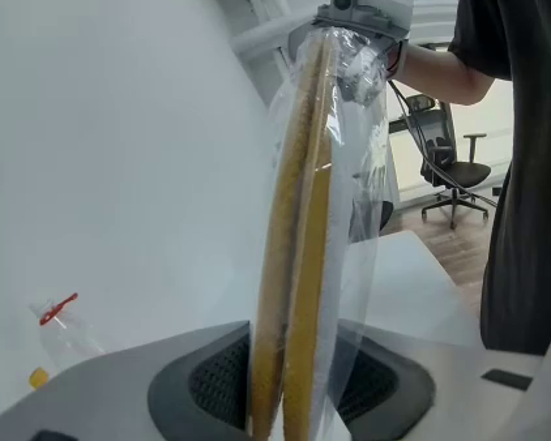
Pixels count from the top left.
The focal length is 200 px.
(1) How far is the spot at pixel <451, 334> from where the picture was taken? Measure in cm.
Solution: The spot at pixel <451, 334> is at a depth of 21.7 centimeters.
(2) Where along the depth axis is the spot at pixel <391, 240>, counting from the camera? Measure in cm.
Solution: Along the camera's viewing axis, the spot at pixel <391, 240> is 49.8 centimeters out.
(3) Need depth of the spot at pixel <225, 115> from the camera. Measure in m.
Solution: Looking through the camera, the spot at pixel <225, 115> is about 0.935 meters away.
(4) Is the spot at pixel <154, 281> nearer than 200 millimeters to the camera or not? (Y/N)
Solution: N.
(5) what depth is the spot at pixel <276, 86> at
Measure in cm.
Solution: The estimated depth of the spot at pixel <276, 86> from the camera is 186.5 centimeters.
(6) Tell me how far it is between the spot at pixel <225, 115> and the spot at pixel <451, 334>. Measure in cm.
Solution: The direct distance between the spot at pixel <225, 115> and the spot at pixel <451, 334> works out to 115.1 centimeters.
